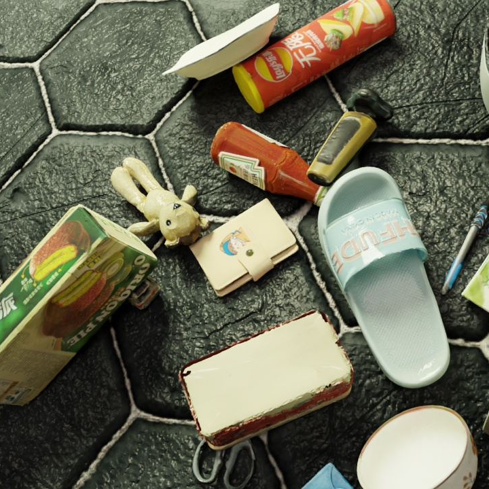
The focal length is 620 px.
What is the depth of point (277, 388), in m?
0.607
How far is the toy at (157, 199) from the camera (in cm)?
78.4
